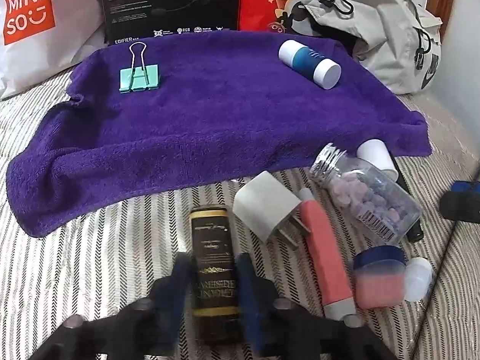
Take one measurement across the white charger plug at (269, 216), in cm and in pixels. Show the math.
True span ≈ 3.0 cm
Opposite edges: (254, 232), (293, 193)
Span in pixels = sqrt((293 - 254)^2 + (232 - 193)^2) = 55 px
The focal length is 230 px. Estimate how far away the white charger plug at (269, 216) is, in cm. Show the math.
Depth = focal length * true span / span in pixels = 230 * 3.0 / 55 = 12.5 cm
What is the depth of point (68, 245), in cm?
13.2
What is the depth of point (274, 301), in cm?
8.0
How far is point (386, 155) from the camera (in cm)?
14.2
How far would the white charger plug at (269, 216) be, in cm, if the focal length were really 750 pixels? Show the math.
Depth = focal length * true span / span in pixels = 750 * 3.0 / 55 = 40.9 cm
